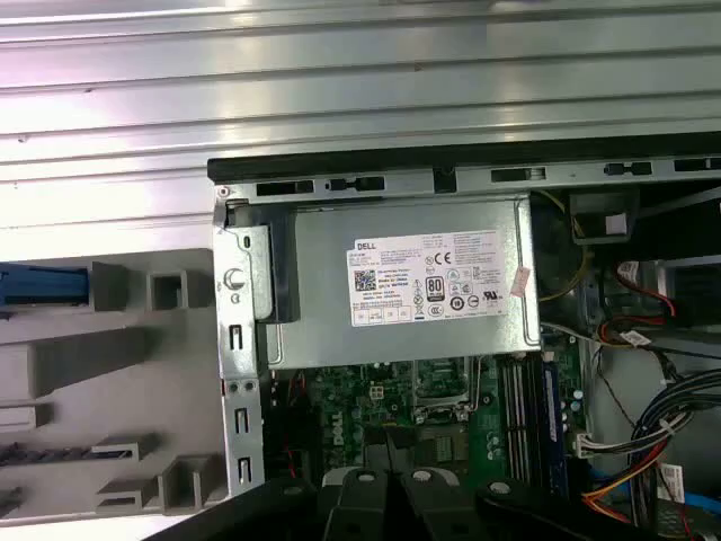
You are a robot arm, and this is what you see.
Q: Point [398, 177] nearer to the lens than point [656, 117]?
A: yes
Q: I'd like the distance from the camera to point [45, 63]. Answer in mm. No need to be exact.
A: around 378 millimeters
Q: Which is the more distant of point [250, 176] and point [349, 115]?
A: point [349, 115]
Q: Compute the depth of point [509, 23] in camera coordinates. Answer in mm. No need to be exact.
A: around 385 millimeters
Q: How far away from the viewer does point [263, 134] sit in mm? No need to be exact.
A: around 378 millimeters
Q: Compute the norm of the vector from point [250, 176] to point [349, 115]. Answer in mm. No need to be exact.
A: around 199 millimeters
